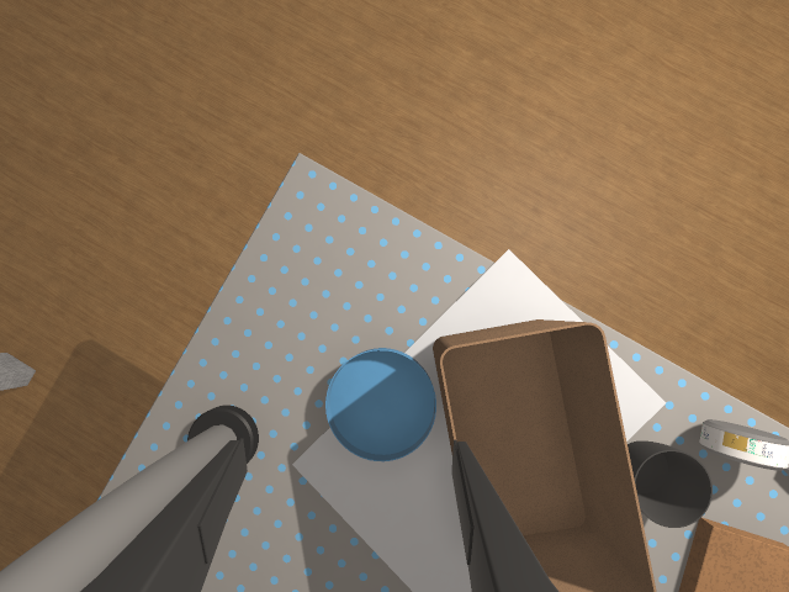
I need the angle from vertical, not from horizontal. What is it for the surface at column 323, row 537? 90°.
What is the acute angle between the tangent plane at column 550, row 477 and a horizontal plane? 0°.
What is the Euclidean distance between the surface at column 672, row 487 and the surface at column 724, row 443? 9.0 cm.
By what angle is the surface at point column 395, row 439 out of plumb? 90°.
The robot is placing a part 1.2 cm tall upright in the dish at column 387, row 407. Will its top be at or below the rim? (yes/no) Yes.
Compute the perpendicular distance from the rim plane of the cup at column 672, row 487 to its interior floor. 6.9 cm.
